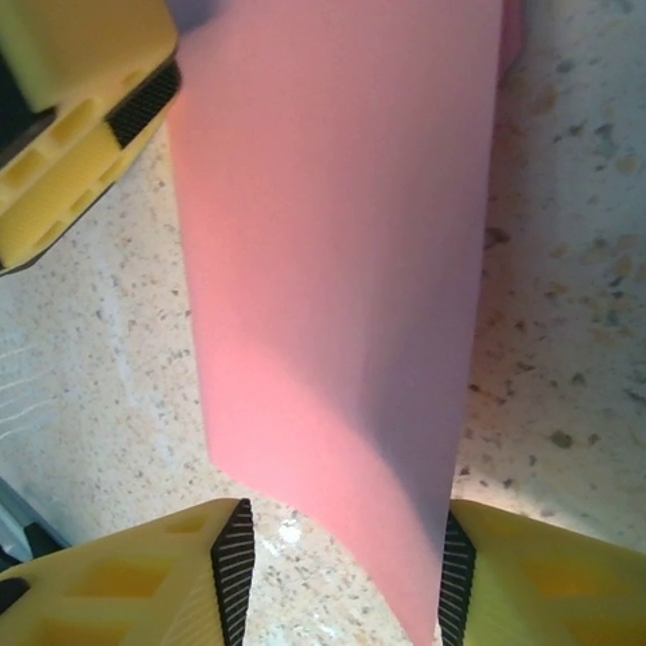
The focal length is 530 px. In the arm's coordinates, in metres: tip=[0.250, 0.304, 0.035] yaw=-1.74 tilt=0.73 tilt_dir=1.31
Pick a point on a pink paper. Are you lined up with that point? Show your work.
Pink paper: pixel (333, 120)
Where the gripper would land, going straight down: (425, 455)
Error right in the image ≈ -0.024 m
Error up in the image ≈ 0.066 m
Image right, in the arm's axes = (cos(yaw), sin(yaw)) = (cos(-1.74), sin(-1.74)) = (-0.168, -0.986)
Image up, in the arm's axes = (-sin(yaw), cos(yaw)) = (0.986, -0.168)
Move = error right · image right + error up · image up = -0.024 · (-0.168, -0.986) + 0.066 · (0.986, -0.168) = (0.069, 0.013) m
New position = tip + move = (0.250, 0.304) + (0.069, 0.013) = (0.319, 0.317) m
Distance to move = √(0.069² + 0.013²) = 0.070 m
Lined up (within 0.02 m)? 0.070 ≥ 0.02, so no
